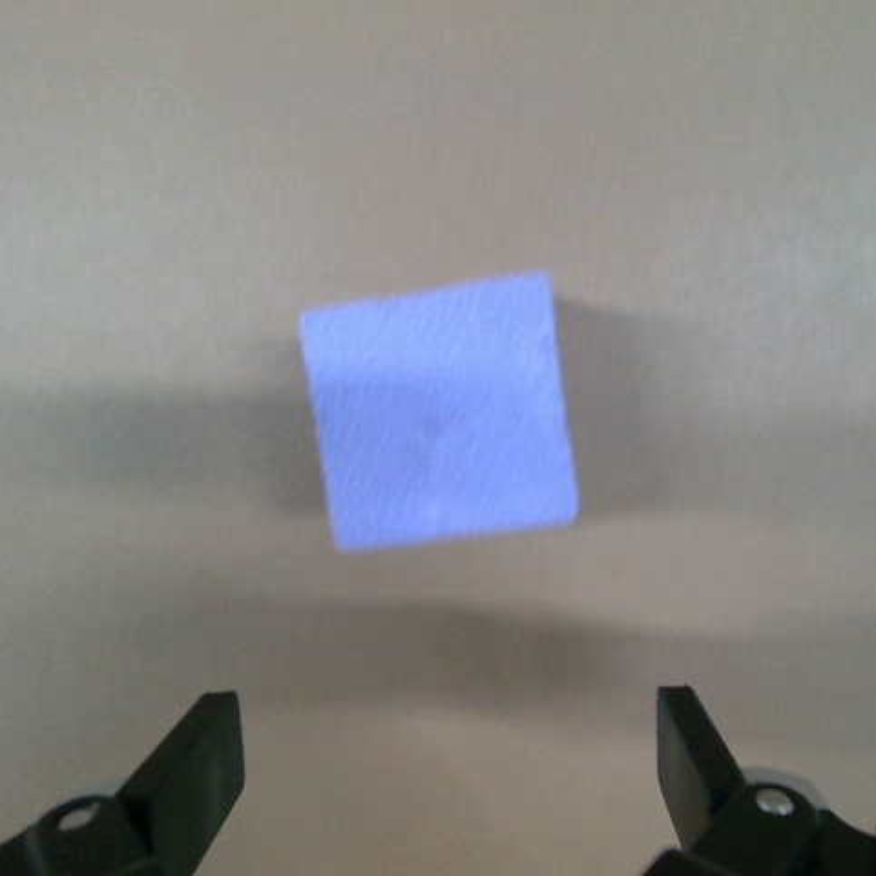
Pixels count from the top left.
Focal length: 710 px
In the real world, how wide is the light blue block at pixel (435, 384)? In m, please. Number only.
Answer: 0.058
